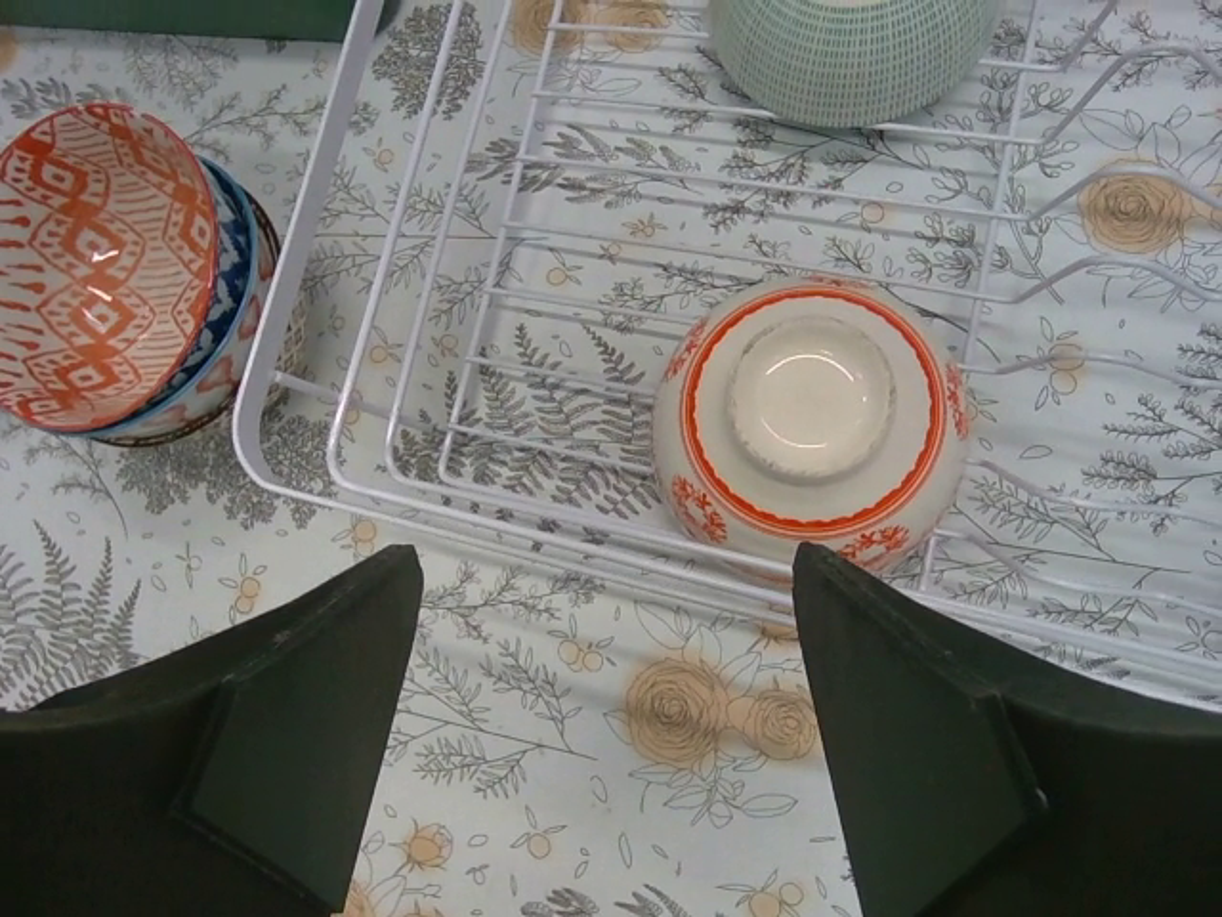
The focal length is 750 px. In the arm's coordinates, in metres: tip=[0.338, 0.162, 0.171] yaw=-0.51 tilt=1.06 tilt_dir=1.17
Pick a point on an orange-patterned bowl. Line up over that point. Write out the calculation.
Orange-patterned bowl: at (107, 214)
Going straight down, the gripper lands at: (685, 581)
Offset right in the image ≈ -0.224 m
Offset up in the image ≈ 0.145 m
Image right, in the arm's axes = (cos(yaw), sin(yaw)) = (cos(-0.51), sin(-0.51)) = (0.873, -0.488)
Image up, in the arm's axes = (-sin(yaw), cos(yaw)) = (0.488, 0.873)
Move = offset right × image right + offset up × image up = -0.224 × (0.873, -0.488) + 0.145 × (0.488, 0.873) = (-0.125, 0.236) m
Goal = tip + move = (0.338, 0.162) + (-0.125, 0.236) = (0.213, 0.398) m
Distance to move = √((-0.125)² + 0.236²) = 0.267 m
Already lined up (within 0.02 m)? 0.267 ≥ 0.02, so no
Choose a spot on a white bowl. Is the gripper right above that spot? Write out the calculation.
White bowl: at (812, 409)
Going straight down, the gripper lands at: (685, 581)
Offset right in the image ≈ 0.046 m
Offset up in the image ≈ 0.046 m
Image right, in the arm's axes = (cos(yaw), sin(yaw)) = (cos(-0.51), sin(-0.51)) = (0.873, -0.488)
Image up, in the arm's axes = (-sin(yaw), cos(yaw)) = (0.488, 0.873)
Move = offset right × image right + offset up × image up = 0.046 × (0.873, -0.488) + 0.046 × (0.488, 0.873) = (0.063, 0.018) m
Goal = tip + move = (0.338, 0.162) + (0.063, 0.018) = (0.401, 0.180) m
Distance to move = √(0.063² + 0.018²) = 0.066 m
Lined up (within 0.02 m)? 0.066 ≥ 0.02, so no
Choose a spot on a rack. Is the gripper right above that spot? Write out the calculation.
Rack: at (638, 209)
Going straight down, the gripper lands at: (685, 581)
Offset right in the image ≈ -0.017 m
Offset up in the image ≈ 0.159 m
Image right, in the arm's axes = (cos(yaw), sin(yaw)) = (cos(-0.51), sin(-0.51)) = (0.873, -0.488)
Image up, in the arm's axes = (-sin(yaw), cos(yaw)) = (0.488, 0.873)
Move = offset right × image right + offset up × image up = -0.017 × (0.873, -0.488) + 0.159 × (0.488, 0.873) = (0.063, 0.147) m
Goal = tip + move = (0.338, 0.162) + (0.063, 0.147) = (0.401, 0.309) m
Distance to move = √(0.063² + 0.147²) = 0.160 m
Lined up (within 0.02 m)? 0.160 ≥ 0.02, so no
